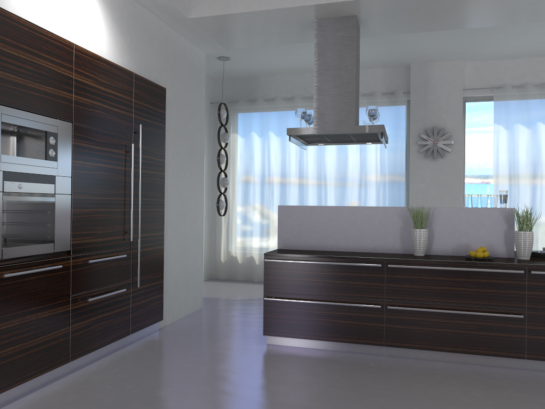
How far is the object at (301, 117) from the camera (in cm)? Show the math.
Edges: (304, 108), (300, 127)
True size ~ 20.0 cm
Size in the image = sqrt((304 - 300)**2 + (127 - 108)**2) = 19 px
Focal length ~ 470 px
Distance from the camera = focal length * true size / size in the image = 470 * 20.0 / 19 = 494.7 cm
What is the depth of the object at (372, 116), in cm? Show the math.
Edges: (368, 106), (373, 124)
True size ~ 19.4 cm
Size in the image = sqrt((373 - 368)**2 + (124 - 106)**2) = 19 px
Distance from the camera = focal length * true size / size in the image = 470 * 19.4 / 19 = 479.9 cm
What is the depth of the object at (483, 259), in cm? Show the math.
Edges: (465, 257), (492, 259)
True size ~ 23.9 cm
Size in the image = sqrt((492 - 465)**2 + (259 - 257)**2) = 27 px
Distance from the camera = focal length * true size / size in the image = 470 * 23.9 / 27 = 416.0 cm
